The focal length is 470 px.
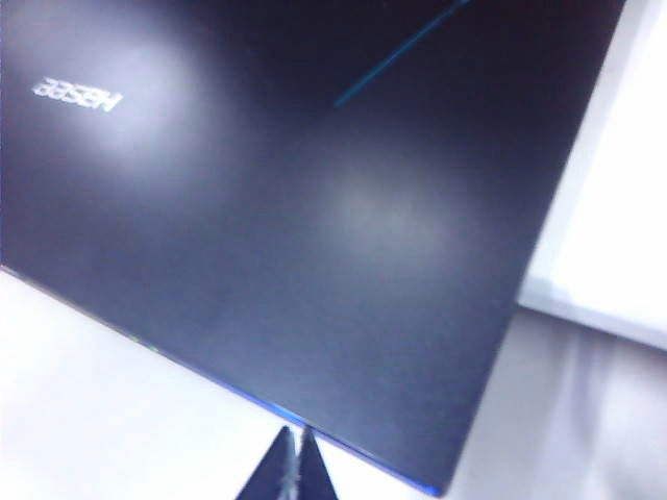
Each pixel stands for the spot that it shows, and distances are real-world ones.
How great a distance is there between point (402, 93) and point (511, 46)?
0.133ft

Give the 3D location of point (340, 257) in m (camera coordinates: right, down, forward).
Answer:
(0.000, 0.002, 0.124)

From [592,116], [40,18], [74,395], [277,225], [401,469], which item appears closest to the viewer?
[401,469]

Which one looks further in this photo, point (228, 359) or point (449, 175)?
point (449, 175)

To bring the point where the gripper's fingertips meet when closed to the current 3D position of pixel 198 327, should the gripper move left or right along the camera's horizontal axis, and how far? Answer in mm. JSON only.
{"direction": "left", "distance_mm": 26}

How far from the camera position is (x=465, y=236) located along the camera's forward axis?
0.399 feet

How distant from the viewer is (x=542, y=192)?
127 mm

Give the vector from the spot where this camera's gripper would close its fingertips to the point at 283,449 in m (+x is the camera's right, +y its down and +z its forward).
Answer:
(-0.001, -0.001, -0.010)

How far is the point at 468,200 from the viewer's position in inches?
5.05

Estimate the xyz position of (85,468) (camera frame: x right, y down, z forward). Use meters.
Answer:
(-0.096, 0.083, 0.180)

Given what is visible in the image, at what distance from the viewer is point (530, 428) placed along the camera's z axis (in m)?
0.158

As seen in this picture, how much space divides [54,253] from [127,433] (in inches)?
3.22

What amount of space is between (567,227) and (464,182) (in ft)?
0.113

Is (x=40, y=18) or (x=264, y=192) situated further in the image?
(x=40, y=18)

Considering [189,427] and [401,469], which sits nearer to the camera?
[401,469]

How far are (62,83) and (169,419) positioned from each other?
0.471ft

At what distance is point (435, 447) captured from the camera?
0.310 feet

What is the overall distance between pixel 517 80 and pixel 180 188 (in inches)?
4.39

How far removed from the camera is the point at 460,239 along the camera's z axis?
0.399ft

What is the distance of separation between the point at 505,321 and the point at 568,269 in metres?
0.036

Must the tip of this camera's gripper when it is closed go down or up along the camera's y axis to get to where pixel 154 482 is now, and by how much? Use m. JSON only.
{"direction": "down", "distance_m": 0.048}

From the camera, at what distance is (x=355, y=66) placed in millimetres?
168

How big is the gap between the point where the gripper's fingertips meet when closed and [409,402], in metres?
0.024

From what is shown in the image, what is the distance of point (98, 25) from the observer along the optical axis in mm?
221

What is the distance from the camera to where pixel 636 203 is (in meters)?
0.139

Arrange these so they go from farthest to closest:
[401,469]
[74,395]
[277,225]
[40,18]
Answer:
[40,18] → [74,395] → [277,225] → [401,469]

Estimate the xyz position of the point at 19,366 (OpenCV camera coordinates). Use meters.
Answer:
(-0.143, 0.052, 0.212)
